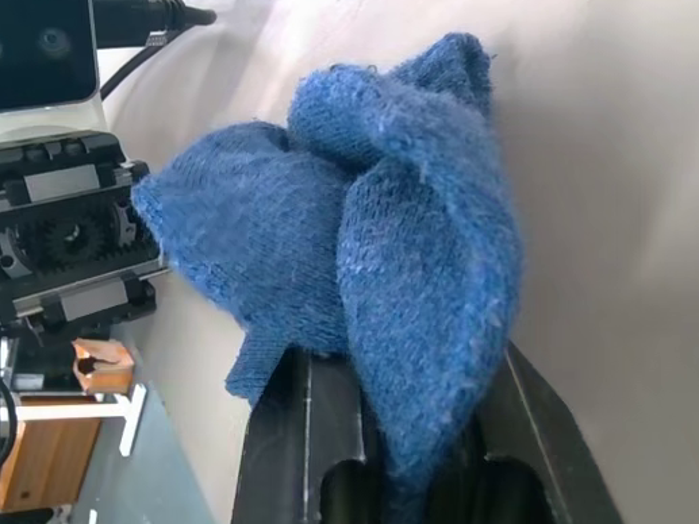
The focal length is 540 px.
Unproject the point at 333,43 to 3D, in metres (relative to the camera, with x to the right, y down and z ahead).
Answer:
(-0.005, -0.067, 0.160)

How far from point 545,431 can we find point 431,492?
0.58 inches

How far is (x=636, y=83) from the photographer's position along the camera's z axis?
92 millimetres

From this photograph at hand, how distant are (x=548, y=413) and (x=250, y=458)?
35 millimetres

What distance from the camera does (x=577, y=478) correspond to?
5.9 centimetres

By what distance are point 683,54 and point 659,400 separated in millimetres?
55

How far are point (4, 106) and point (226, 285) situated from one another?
0.129 meters

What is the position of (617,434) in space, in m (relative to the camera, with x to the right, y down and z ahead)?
(0.042, 0.027, 0.087)

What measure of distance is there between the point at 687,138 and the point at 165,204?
0.084 m

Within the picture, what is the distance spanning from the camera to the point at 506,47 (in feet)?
0.368

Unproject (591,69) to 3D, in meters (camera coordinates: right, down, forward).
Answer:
(0.044, -0.035, 0.098)

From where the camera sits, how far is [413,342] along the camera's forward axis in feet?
0.202

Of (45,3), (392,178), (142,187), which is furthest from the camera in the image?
(45,3)

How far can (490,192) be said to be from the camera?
6.2 cm

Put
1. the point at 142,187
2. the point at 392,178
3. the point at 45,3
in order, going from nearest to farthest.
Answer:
1. the point at 392,178
2. the point at 142,187
3. the point at 45,3

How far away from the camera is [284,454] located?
0.058 meters

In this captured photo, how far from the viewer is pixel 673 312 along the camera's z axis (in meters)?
0.083

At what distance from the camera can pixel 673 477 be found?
8.1 cm

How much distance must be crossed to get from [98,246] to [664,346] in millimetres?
156

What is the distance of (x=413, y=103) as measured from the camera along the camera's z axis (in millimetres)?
70

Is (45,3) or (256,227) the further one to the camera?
(45,3)

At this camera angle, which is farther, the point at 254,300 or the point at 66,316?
the point at 66,316

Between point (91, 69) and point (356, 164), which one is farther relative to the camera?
point (91, 69)
